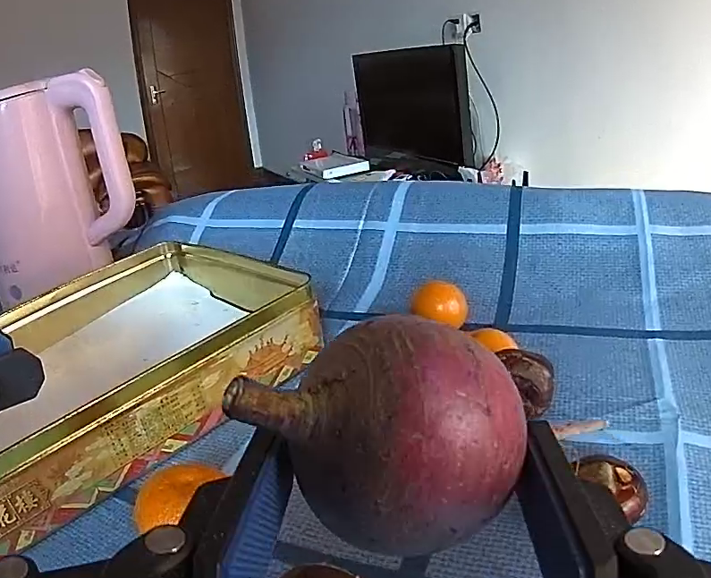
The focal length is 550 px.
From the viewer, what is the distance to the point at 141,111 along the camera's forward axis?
4.059 meters

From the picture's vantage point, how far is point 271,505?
0.094 meters

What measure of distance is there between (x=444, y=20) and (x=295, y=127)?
1.887 meters

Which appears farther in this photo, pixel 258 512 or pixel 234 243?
pixel 234 243

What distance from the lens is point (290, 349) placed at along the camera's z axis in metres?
0.334

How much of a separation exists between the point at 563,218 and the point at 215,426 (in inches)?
11.74

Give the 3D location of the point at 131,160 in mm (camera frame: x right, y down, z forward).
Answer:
(-1630, -921, 3681)

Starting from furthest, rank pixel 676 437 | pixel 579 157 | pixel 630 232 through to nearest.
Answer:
1. pixel 579 157
2. pixel 630 232
3. pixel 676 437

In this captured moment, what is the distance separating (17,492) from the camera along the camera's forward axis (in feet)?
0.694

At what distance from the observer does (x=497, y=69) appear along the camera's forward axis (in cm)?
175.8

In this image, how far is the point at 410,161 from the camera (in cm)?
214.2

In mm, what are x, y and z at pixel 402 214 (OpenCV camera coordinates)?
(41, -65, 472)

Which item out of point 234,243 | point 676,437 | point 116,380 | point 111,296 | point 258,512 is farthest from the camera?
point 234,243

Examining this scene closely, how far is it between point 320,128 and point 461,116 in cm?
168.1

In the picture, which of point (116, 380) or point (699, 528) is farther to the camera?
point (116, 380)

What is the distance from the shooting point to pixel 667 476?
0.677 feet

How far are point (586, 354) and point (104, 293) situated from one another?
37.3 centimetres

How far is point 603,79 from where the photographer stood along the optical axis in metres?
1.370

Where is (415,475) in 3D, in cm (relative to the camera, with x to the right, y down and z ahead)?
(1.0, 3.1, 8.8)

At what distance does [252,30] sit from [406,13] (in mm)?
2293

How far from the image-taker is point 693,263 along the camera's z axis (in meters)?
0.342

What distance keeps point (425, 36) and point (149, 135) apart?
2.857 metres

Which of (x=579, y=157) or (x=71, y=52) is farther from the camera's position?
(x=71, y=52)
